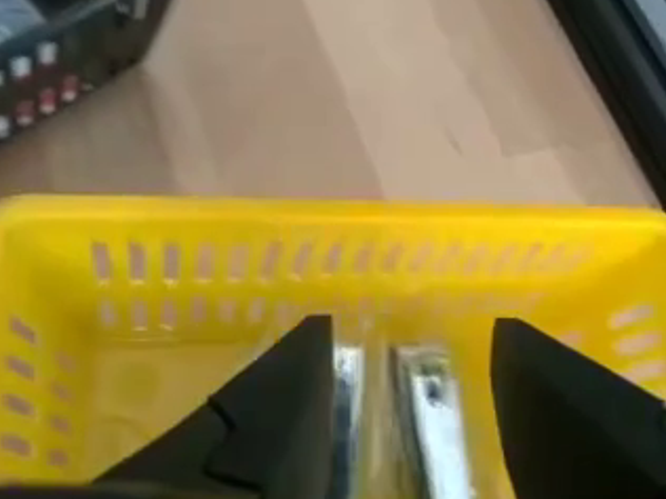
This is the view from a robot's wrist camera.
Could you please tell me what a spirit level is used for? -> A spirit level is used to check whether a surface is perfectly horizontal or vertical.
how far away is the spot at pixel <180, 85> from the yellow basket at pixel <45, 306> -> 0.095 metres
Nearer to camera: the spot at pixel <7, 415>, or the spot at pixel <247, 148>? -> the spot at pixel <7, 415>
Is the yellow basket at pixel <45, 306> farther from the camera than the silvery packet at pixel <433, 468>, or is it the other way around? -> the silvery packet
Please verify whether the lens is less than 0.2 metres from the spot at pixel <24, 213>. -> yes
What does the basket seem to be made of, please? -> It seems to be made of plastic.
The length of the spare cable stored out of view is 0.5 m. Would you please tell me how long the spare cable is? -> The spare cable is 0.5 m long.
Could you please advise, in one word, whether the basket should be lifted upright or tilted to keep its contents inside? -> Upright
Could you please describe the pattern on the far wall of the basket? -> It has rows of small slots running along it.
